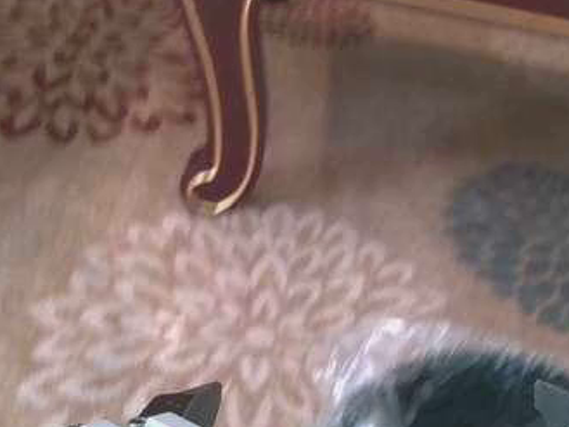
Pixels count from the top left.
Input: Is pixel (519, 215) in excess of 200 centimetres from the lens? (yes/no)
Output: no
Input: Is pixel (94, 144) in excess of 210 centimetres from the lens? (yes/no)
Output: no
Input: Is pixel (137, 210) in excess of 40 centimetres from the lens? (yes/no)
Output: yes
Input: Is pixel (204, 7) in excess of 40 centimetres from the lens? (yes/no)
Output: yes
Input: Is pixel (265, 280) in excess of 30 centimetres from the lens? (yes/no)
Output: yes
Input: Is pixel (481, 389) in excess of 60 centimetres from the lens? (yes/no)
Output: no
